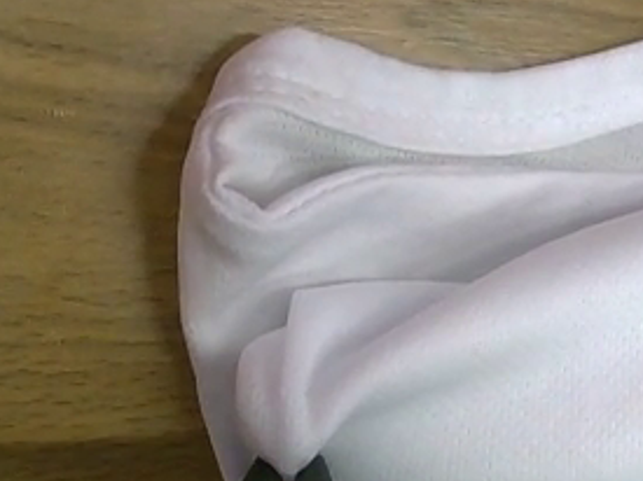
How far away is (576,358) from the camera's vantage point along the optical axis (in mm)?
143

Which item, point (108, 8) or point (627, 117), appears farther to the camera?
point (627, 117)

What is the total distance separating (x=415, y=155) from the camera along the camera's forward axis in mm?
151

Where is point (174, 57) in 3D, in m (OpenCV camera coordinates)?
(-0.022, -0.027, 0.140)

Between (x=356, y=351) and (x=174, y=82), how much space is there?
0.159 ft

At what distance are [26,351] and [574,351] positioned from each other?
0.084 meters

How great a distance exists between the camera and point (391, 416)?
0.140 m

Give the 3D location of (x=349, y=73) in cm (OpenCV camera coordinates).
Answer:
(0.4, -2.5, 14.5)

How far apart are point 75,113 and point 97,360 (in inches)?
1.45

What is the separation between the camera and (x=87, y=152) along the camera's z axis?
137 millimetres

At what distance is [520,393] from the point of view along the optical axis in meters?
0.142

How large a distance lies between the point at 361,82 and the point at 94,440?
69 mm

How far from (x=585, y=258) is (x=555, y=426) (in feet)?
0.090

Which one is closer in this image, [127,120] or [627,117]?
[127,120]

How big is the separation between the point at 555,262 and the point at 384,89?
0.126 ft

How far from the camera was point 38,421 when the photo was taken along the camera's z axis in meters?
0.137

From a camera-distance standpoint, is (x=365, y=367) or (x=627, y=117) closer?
(x=365, y=367)

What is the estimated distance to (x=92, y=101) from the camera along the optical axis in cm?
13.6

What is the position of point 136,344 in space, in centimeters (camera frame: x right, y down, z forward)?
(-2.9, 1.6, 14.2)

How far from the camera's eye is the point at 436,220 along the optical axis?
0.151 metres

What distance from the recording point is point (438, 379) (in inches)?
5.48
